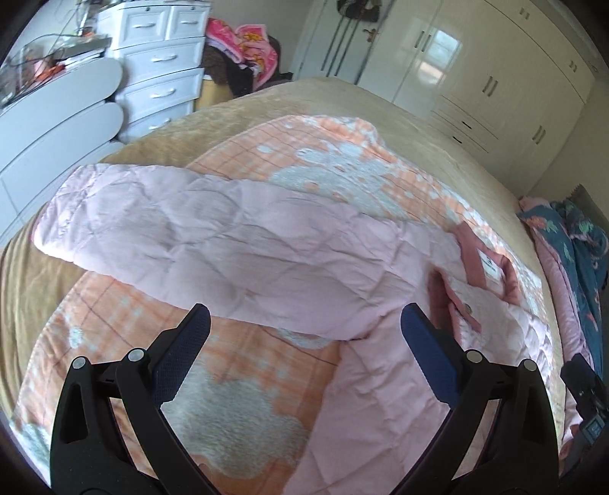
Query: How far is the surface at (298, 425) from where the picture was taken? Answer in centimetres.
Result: 16.0 cm
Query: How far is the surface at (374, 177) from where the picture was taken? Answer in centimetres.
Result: 45.5 cm
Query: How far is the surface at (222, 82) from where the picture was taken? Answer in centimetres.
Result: 104.3 cm
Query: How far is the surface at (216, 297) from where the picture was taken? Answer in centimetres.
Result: 17.7 cm
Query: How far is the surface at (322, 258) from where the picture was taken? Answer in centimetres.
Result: 23.5 cm
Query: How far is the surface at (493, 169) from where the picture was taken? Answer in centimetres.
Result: 188.4 cm
